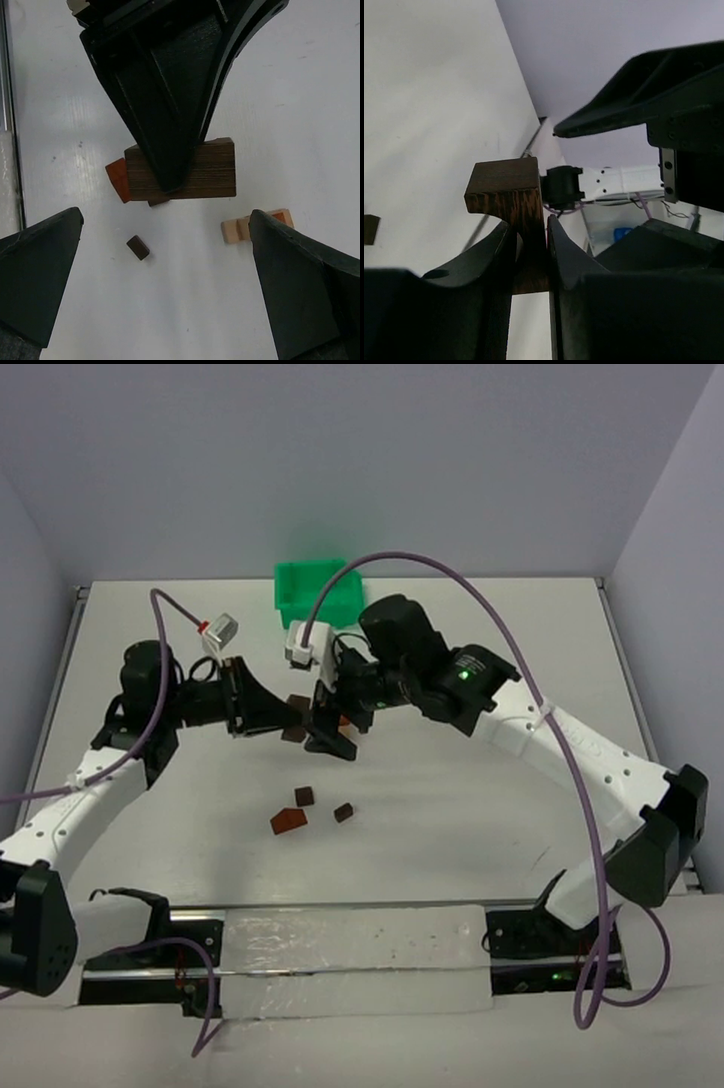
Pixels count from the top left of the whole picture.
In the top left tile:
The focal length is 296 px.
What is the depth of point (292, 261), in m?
0.094
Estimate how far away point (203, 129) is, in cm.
15.6
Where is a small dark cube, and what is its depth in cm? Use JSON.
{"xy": [139, 247], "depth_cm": 37.3}
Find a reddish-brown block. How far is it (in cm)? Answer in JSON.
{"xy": [116, 182], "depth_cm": 38.5}
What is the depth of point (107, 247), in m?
0.398
